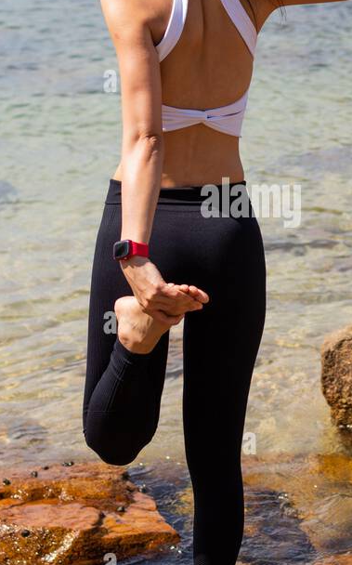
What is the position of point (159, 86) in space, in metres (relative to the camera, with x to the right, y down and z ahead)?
(-0.04, -0.49, 3.27)

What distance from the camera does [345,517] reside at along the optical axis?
5.40 meters

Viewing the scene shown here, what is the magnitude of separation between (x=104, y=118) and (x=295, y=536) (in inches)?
241

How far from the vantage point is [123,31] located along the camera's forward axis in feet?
10.6

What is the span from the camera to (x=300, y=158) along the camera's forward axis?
390 inches

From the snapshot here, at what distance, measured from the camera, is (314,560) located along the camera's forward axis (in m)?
5.07

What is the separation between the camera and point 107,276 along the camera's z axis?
11.4 ft

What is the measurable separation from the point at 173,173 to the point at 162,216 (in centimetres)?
13

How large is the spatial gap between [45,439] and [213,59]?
3.24 m

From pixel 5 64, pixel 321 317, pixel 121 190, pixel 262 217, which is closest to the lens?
pixel 121 190

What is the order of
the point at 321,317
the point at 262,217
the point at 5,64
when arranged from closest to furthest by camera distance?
1. the point at 321,317
2. the point at 262,217
3. the point at 5,64

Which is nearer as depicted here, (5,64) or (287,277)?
(287,277)

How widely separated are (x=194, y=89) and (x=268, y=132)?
23.4ft

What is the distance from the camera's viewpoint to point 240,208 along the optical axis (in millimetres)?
3466

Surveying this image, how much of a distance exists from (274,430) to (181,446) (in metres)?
0.47

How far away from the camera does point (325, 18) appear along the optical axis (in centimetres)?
1328

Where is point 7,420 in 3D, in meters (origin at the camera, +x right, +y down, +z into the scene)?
(-0.82, 0.67, 6.44)

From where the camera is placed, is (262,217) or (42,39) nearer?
(262,217)

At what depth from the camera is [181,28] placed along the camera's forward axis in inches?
130

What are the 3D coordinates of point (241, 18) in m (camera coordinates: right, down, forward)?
(0.17, -0.69, 3.40)

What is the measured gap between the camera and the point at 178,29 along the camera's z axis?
3293mm

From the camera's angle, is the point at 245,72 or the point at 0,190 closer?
the point at 245,72

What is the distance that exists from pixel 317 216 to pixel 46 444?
3.29m
